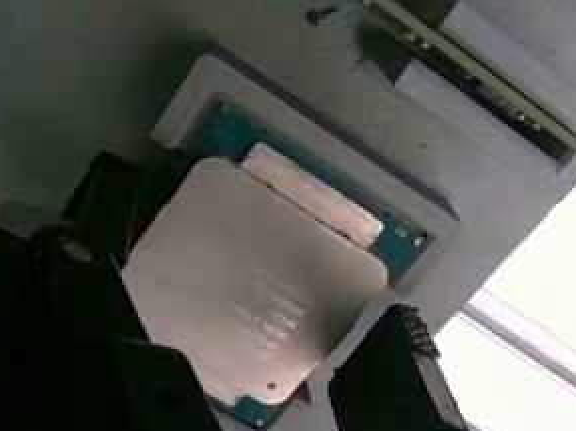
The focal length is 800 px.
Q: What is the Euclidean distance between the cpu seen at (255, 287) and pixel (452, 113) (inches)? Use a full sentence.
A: From the cpu seen at (255, 287) to pixel (452, 113) it is 2 inches.
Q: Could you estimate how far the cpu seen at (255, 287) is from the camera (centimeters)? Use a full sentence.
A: The estimated depth of the cpu seen at (255, 287) from the camera is 15 centimeters.
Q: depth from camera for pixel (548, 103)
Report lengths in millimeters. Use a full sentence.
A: The range from the camera to pixel (548, 103) is 129 millimeters.
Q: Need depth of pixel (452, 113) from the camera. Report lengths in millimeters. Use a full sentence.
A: From the viewpoint of this photo, pixel (452, 113) is 128 millimeters away.
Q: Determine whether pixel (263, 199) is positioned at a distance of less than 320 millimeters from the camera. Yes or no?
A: Yes.
